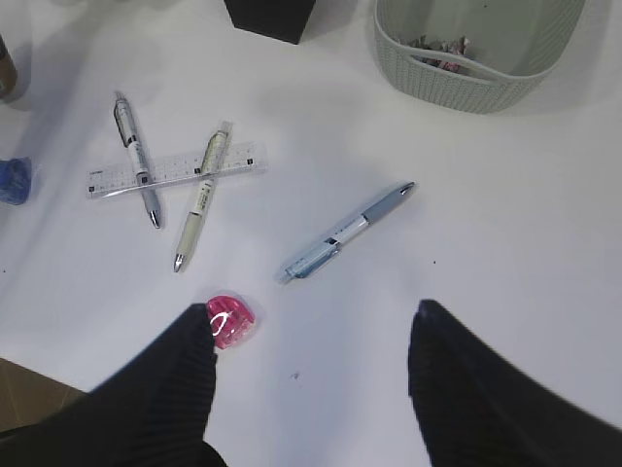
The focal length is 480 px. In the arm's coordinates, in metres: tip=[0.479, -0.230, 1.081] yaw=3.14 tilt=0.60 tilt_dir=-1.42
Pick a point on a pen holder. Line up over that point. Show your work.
Pen holder: pixel (279, 19)
Where the gripper would land: (338, 299)
Offset right in the image ≈ -0.049 m
Offset up in the image ≈ 0.262 m
Image right, in the arm's axes = (cos(yaw), sin(yaw)) = (cos(3.14), sin(3.14)) = (-1.000, 0.002)
Image up, in the arm's axes = (-sin(yaw), cos(yaw)) = (-0.002, -1.000)
Move = offset right × image right + offset up × image up = -0.049 × (-1.000, 0.002) + 0.262 × (-0.002, -1.000) = (0.048, -0.262) m
Target = tip + move = (0.479, -0.230) + (0.048, -0.262) = (0.527, -0.492) m
Length of the move = √(0.048² + (-0.262)²) = 0.266 m
Lined up before moving (within 0.02 m)? 0.266 ≥ 0.02, so no
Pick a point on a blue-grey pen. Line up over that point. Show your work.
Blue-grey pen: pixel (327, 250)
Where the gripper would land: (338, 299)
Offset right in the image ≈ -0.009 m
Offset up in the image ≈ 0.042 m
Image right, in the arm's axes = (cos(yaw), sin(yaw)) = (cos(3.14), sin(3.14)) = (-1.000, 0.002)
Image up, in the arm's axes = (-sin(yaw), cos(yaw)) = (-0.002, -1.000)
Move = offset right × image right + offset up × image up = -0.009 × (-1.000, 0.002) + 0.042 × (-0.002, -1.000) = (0.009, -0.042) m
Target = tip + move = (0.479, -0.230) + (0.009, -0.042) = (0.488, -0.272) m
Length of the move = √(0.009² + (-0.042)²) = 0.043 m
Lined up before moving (within 0.02 m)? 0.043 ≥ 0.02, so no
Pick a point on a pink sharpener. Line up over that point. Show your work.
Pink sharpener: pixel (231, 320)
Where the gripper would land: (338, 299)
Offset right in the image ≈ -0.089 m
Offset up in the image ≈ -0.015 m
Image right, in the arm's axes = (cos(yaw), sin(yaw)) = (cos(3.14), sin(3.14)) = (-1.000, 0.002)
Image up, in the arm's axes = (-sin(yaw), cos(yaw)) = (-0.002, -1.000)
Move = offset right × image right + offset up × image up = -0.089 × (-1.000, 0.002) + (-0.015) × (-0.002, -1.000) = (0.089, 0.015) m
Target = tip + move = (0.479, -0.230) + (0.089, 0.015) = (0.568, -0.215) m
Length of the move = √(0.089² + 0.015²) = 0.090 m
Lined up before moving (within 0.02 m)? 0.090 ≥ 0.02, so no
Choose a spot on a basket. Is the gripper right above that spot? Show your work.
Basket: pixel (519, 38)
Where the gripper would land: (338, 299)
Offset right in the image ≈ 0.177 m
Offset up in the image ≈ 0.242 m
Image right, in the arm's axes = (cos(yaw), sin(yaw)) = (cos(3.14), sin(3.14)) = (-1.000, 0.002)
Image up, in the arm's axes = (-sin(yaw), cos(yaw)) = (-0.002, -1.000)
Move = offset right × image right + offset up × image up = 0.177 × (-1.000, 0.002) + 0.242 × (-0.002, -1.000) = (-0.177, -0.242) m
Target = tip + move = (0.479, -0.230) + (-0.177, -0.242) = (0.302, -0.472) m
Length of the move = √((-0.177)² + (-0.242)²) = 0.300 m
Lined up (within 0.02 m)? 0.300 ≥ 0.02, so no
